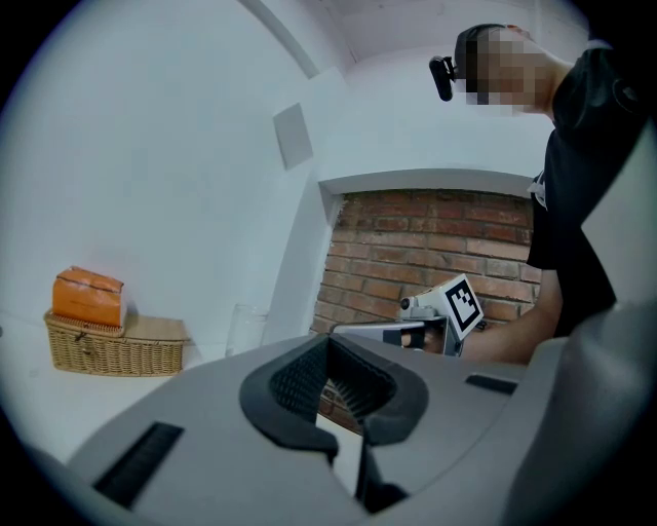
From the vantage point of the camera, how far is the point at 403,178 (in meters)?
0.424

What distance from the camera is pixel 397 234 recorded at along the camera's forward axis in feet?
1.636

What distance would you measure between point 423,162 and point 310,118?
408mm

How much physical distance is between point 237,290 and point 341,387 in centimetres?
50.4

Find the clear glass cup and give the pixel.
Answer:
(244,329)

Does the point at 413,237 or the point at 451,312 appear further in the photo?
the point at 413,237

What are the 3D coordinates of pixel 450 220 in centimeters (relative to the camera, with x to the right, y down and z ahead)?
(39.5, -13.4, 41.9)

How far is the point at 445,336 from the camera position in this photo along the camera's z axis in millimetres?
132

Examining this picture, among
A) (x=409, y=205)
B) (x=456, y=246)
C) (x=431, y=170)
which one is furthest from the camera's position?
(x=409, y=205)

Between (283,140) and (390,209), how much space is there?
497mm

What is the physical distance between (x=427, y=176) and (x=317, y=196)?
0.378 m

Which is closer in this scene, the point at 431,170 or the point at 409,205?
the point at 431,170

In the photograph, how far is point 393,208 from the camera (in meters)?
0.528

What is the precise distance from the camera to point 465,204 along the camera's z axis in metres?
0.400

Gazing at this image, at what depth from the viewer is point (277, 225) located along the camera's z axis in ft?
1.669

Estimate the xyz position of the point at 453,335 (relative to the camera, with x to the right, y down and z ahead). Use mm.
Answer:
(138, 82, 134)

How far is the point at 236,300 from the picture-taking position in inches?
18.79

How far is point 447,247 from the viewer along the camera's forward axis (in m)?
0.410
